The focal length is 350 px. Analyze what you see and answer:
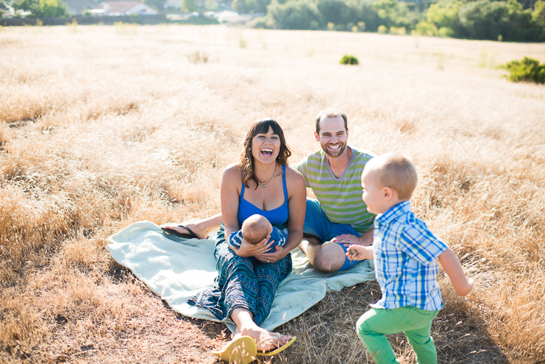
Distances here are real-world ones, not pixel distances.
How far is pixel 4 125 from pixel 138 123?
76.2 inches

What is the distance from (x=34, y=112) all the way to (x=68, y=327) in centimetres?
510

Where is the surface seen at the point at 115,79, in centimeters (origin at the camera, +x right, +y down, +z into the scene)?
(-383, -249, 851)

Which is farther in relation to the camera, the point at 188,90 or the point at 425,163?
the point at 188,90

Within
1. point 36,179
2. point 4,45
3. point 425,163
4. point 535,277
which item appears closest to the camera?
point 535,277

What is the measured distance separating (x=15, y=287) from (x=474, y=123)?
8.42 metres

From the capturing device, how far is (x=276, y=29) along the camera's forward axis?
58.7 meters

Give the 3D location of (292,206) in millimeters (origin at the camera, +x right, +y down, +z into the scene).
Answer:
(178, 217, 3129)

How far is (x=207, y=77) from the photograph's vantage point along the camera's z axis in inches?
382

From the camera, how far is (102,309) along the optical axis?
8.79 ft

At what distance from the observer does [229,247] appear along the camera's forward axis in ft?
9.43

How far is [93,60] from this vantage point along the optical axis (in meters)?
10.8

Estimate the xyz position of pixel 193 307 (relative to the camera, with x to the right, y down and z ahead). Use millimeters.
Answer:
(-633, 996, 2785)

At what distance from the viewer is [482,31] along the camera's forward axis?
157 feet

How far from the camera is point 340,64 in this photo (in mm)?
16078

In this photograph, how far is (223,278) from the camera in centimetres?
277

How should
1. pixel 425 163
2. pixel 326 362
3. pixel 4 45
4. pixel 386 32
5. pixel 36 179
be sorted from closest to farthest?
pixel 326 362 < pixel 36 179 < pixel 425 163 < pixel 4 45 < pixel 386 32

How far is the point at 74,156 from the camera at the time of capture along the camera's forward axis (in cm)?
459

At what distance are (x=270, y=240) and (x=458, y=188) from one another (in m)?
2.99

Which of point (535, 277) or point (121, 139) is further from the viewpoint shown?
point (121, 139)

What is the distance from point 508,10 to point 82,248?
5815cm

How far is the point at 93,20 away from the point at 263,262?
147ft

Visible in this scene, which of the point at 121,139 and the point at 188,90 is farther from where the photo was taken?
the point at 188,90
